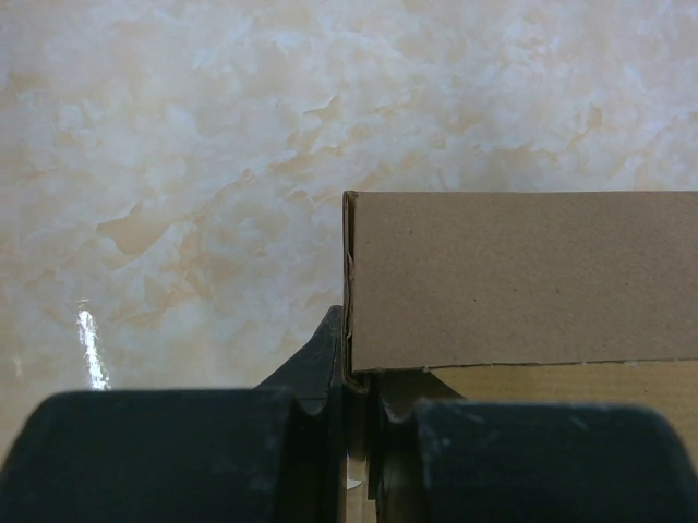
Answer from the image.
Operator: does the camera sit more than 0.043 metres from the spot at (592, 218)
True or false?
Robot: true
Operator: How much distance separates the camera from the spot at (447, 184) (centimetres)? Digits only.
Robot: 30.7
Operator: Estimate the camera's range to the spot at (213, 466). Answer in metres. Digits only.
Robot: 0.031
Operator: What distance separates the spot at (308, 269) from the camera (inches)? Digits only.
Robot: 11.2
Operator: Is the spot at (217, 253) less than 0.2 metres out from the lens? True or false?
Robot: false
